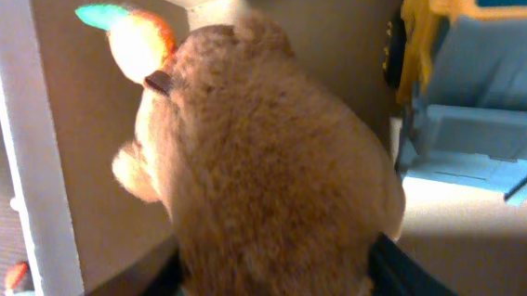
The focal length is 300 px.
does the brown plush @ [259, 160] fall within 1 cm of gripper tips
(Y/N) N.
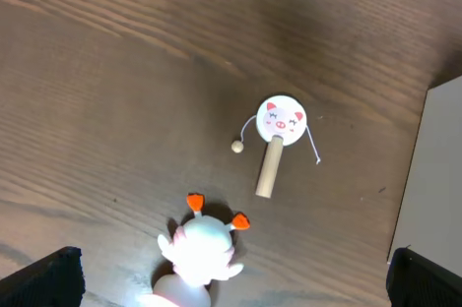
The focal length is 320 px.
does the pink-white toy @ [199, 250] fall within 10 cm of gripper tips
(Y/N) N.
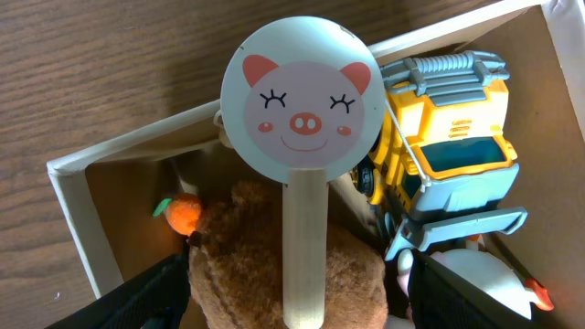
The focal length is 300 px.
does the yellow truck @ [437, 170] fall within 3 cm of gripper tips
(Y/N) N.
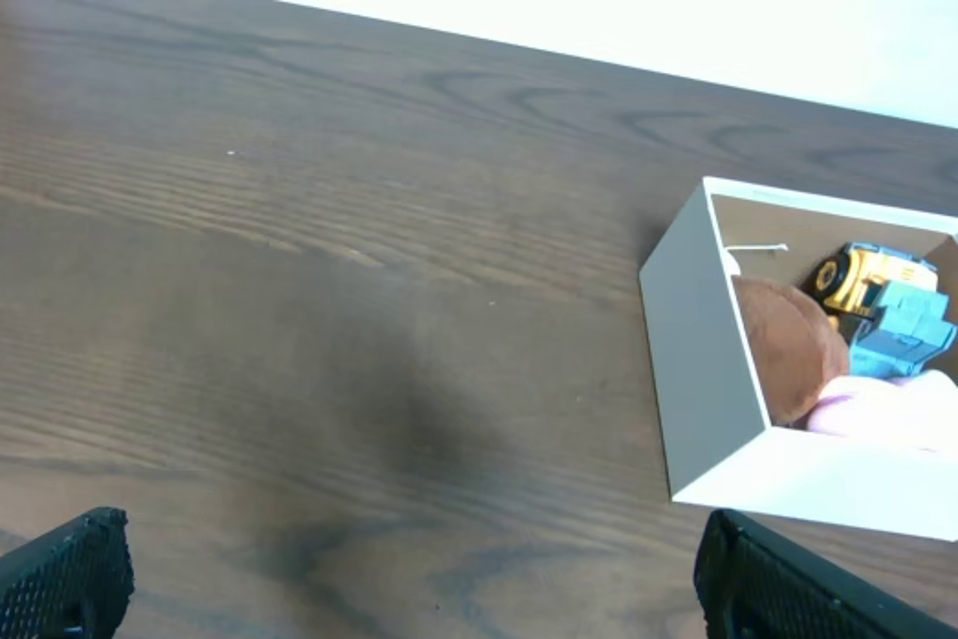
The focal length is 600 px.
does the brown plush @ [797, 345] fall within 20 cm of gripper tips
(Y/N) N.
